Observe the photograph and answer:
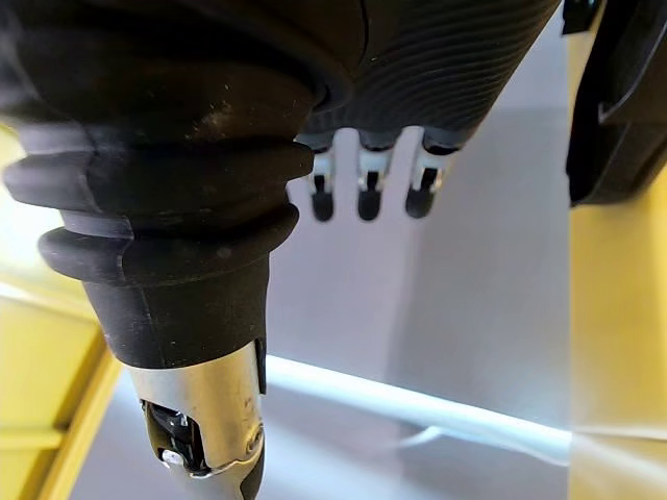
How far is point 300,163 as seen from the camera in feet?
0.231

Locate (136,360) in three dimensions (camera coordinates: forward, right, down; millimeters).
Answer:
(71, -42, 22)

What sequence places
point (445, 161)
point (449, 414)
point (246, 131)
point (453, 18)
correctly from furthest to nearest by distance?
point (449, 414), point (445, 161), point (453, 18), point (246, 131)

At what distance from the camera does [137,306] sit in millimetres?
64

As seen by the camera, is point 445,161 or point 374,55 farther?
point 445,161

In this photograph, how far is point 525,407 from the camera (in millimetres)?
609

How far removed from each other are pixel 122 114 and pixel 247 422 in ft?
0.263

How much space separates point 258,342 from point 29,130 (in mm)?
61

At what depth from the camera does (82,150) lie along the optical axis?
5.0cm

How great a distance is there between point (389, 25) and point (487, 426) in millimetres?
726

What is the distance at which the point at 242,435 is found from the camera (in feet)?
0.295

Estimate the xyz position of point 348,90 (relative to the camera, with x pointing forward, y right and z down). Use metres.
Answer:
(0.076, 0.006, -0.041)

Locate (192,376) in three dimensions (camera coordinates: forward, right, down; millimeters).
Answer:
(75, -31, 27)

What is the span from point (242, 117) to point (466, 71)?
2.69 inches

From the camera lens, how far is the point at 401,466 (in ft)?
2.128

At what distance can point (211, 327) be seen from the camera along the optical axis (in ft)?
0.231

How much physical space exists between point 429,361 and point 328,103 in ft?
2.348

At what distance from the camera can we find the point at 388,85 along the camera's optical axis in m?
0.095

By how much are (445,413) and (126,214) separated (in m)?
0.736

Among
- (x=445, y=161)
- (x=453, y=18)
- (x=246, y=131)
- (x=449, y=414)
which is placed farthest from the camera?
(x=449, y=414)

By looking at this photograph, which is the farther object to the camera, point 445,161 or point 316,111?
point 445,161

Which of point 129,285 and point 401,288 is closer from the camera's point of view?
point 129,285

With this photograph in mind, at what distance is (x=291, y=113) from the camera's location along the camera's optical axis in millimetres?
63
